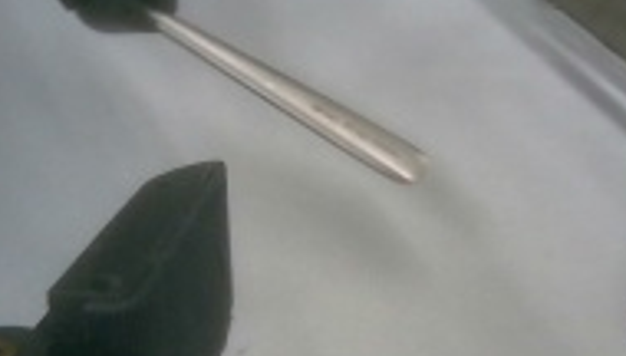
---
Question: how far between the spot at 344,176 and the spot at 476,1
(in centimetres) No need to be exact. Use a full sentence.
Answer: The 3D distance between the spot at 344,176 and the spot at 476,1 comes to 10 centimeters.

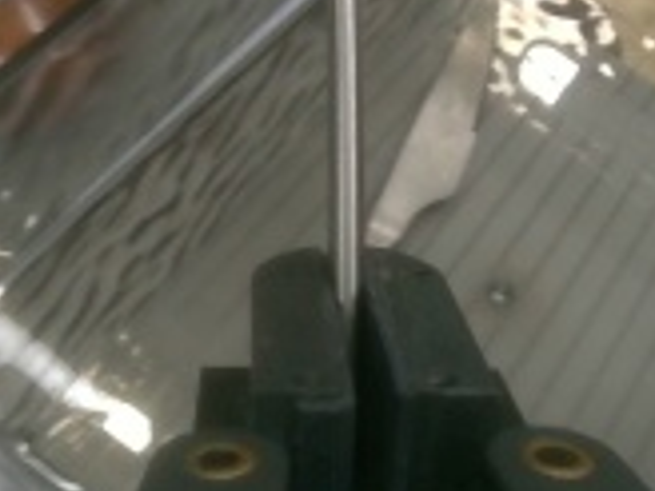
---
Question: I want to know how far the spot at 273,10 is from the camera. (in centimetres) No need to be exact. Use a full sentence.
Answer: The spot at 273,10 sits 28 centimeters from the camera.

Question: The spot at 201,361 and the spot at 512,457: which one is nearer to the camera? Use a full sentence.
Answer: In this photo, of the spot at 201,361 and the spot at 512,457, the one closer to the camera is the spot at 512,457.

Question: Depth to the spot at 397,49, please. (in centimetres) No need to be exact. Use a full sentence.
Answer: The picture puts the spot at 397,49 at a depth of 29 centimeters.

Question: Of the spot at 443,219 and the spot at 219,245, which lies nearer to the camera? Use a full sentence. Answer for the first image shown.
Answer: Weighing the spot at 443,219 against the spot at 219,245 for camera distance, the nearer is the spot at 219,245.

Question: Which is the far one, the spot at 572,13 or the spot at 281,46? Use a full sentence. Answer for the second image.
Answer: Of the spot at 572,13 and the spot at 281,46, the camera is farther from the spot at 572,13.

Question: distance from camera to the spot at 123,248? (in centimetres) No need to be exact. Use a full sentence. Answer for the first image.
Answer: The spot at 123,248 is at a depth of 8 centimeters.

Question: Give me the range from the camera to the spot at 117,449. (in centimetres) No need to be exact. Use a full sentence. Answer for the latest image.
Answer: Looking through the camera, the spot at 117,449 is about 21 centimeters away.

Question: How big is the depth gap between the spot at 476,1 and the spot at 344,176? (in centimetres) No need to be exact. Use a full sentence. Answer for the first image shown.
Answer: Along the optical axis, the spot at 476,1 is offset behind the spot at 344,176 by 4 centimeters.

